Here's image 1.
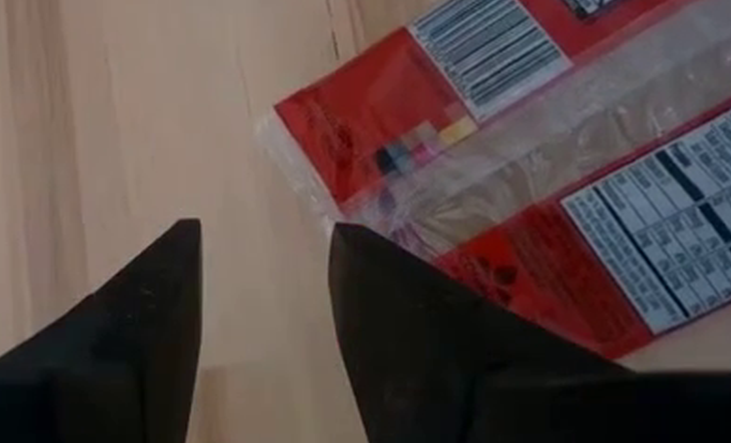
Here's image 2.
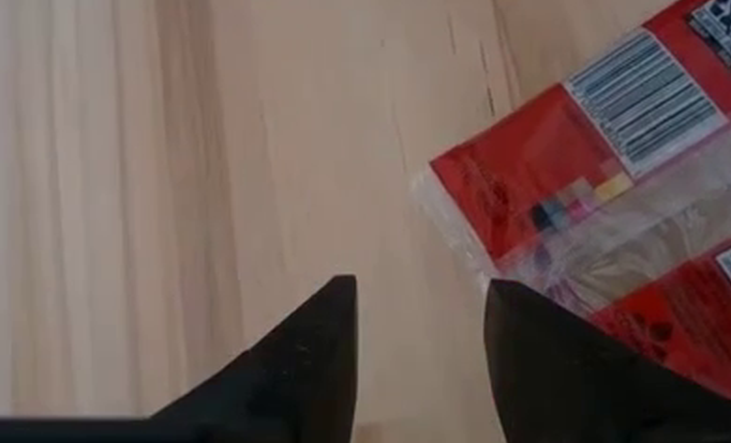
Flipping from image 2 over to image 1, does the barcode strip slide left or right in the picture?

left

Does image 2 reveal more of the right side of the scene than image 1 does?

no

